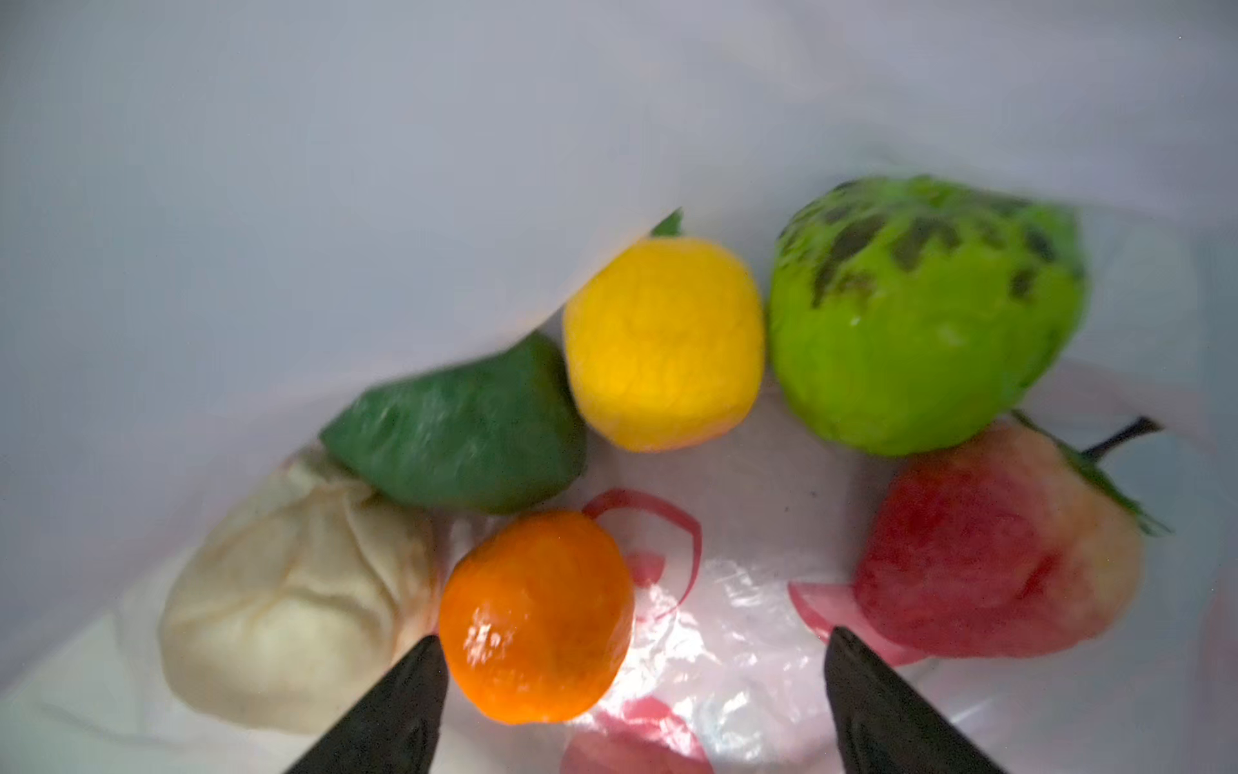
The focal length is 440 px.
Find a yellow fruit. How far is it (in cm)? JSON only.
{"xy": [664, 326], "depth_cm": 11.4}
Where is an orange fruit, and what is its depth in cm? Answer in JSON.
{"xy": [539, 598], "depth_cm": 12.2}
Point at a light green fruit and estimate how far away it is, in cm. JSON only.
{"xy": [930, 291], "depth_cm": 9.6}
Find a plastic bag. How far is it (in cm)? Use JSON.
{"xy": [345, 189], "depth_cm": 18.8}
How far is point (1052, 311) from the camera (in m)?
0.09
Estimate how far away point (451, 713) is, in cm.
17.1
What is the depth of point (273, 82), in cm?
19.5
